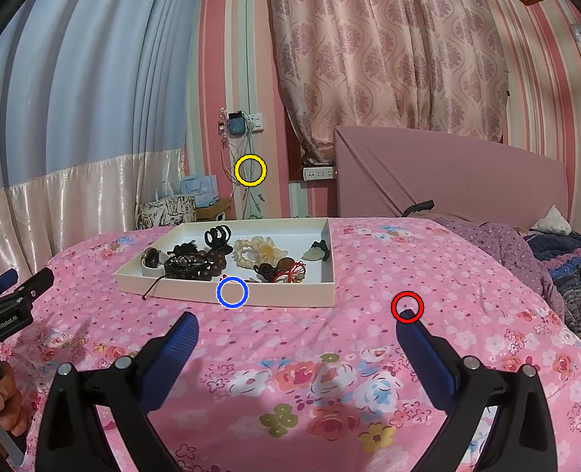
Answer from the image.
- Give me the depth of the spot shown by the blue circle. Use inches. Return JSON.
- {"estimate_in": 10.9}
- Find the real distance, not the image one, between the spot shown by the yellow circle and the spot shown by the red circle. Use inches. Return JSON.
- {"estimate_in": 42.4}
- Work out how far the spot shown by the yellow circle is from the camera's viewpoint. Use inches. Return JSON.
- {"estimate_in": 46.5}
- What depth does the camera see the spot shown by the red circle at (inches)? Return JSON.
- {"estimate_in": 9.6}
